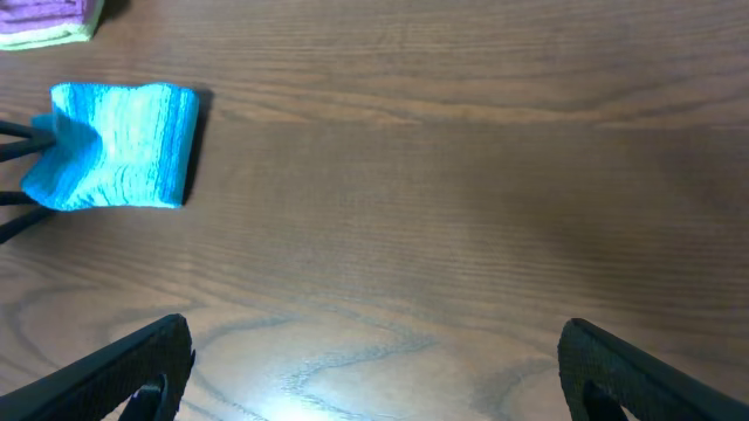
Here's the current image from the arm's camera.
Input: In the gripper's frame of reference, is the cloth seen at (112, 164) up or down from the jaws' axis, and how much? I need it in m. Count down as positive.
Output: 0.037
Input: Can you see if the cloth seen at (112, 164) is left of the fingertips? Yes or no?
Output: yes
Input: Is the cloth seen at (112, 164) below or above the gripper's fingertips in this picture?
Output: above
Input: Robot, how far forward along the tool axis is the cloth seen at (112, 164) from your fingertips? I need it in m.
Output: 0.264
